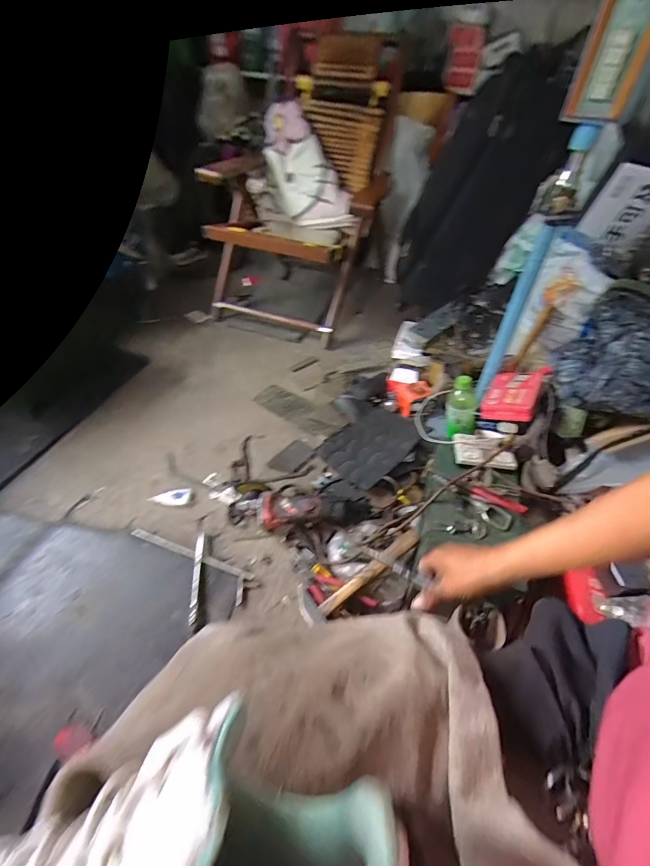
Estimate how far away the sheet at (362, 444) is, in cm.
99.3
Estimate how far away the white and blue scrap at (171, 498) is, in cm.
87.3
